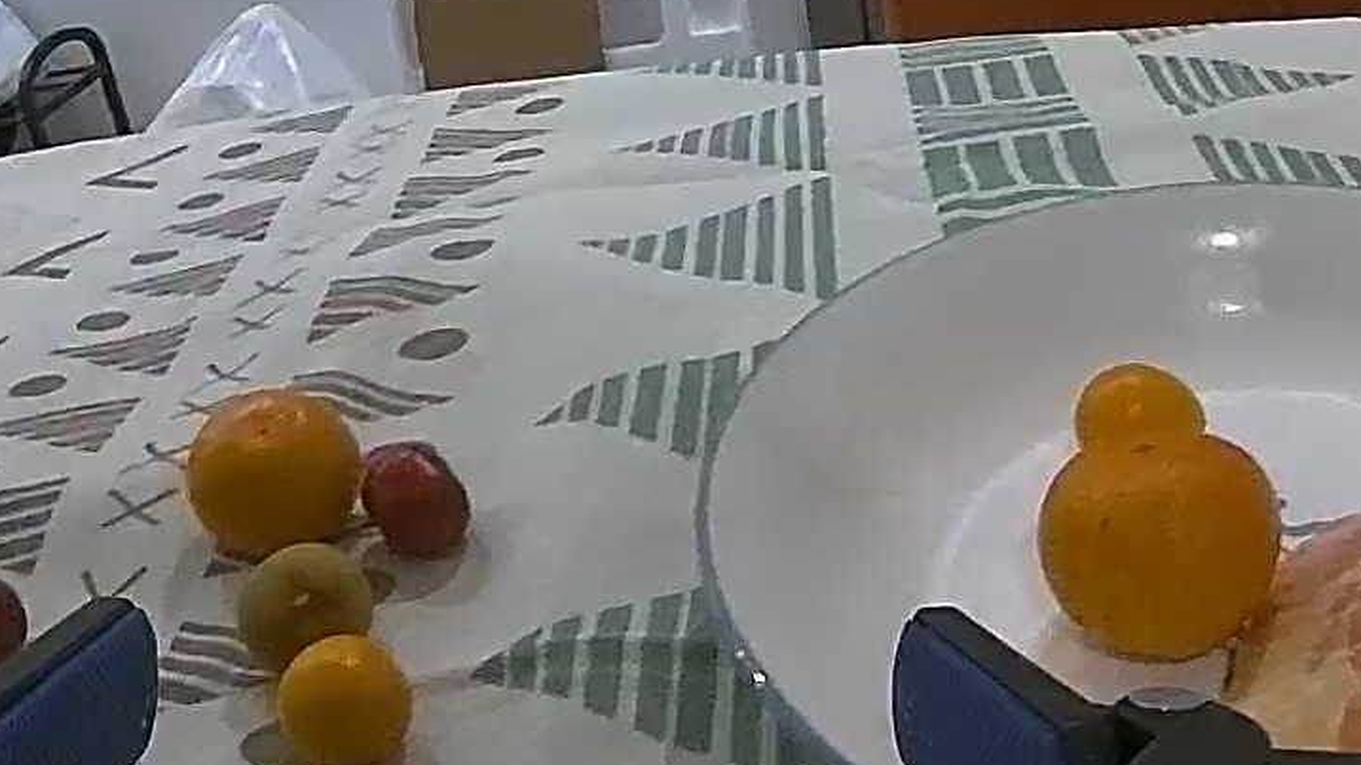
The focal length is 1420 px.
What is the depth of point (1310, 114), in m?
0.403
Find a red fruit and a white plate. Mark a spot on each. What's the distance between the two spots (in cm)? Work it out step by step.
Red fruit: pixel (416, 498), depth ≈ 30.5 cm
White plate: pixel (877, 361), depth ≈ 29.1 cm
Difference across the image ≈ 10.2 cm
Depth difference = 30.5 − 29.1 = 1.4 cm
Total distance = √(difference across the image² + depth difference²) = √(10.2² + 1.4²) = 10.3 cm
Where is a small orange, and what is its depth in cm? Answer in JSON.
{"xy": [346, 703], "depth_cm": 24.9}
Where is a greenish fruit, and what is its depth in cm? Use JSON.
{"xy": [302, 602], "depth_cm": 27.6}
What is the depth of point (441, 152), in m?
0.532
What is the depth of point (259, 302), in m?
0.437
